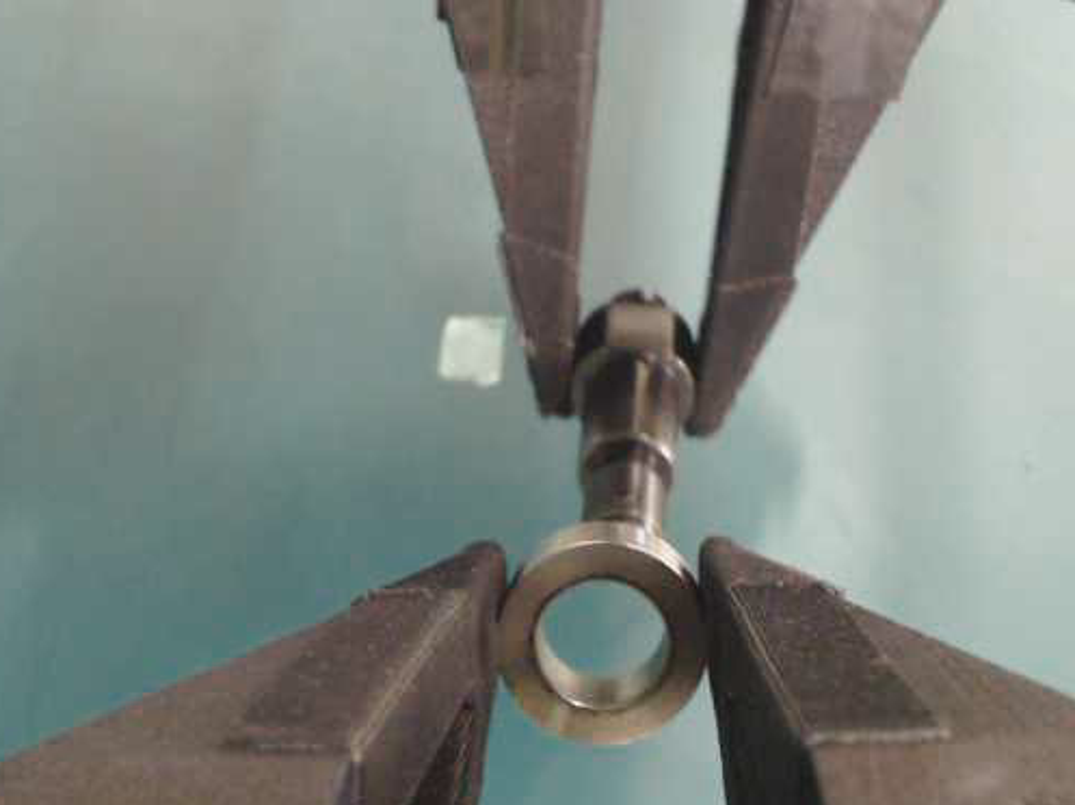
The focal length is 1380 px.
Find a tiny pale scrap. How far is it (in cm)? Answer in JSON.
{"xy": [474, 347], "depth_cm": 24.2}
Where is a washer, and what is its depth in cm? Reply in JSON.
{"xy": [602, 715], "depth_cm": 15.9}
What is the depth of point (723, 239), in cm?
16.2
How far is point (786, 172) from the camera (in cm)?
15.8
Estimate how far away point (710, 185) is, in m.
0.27
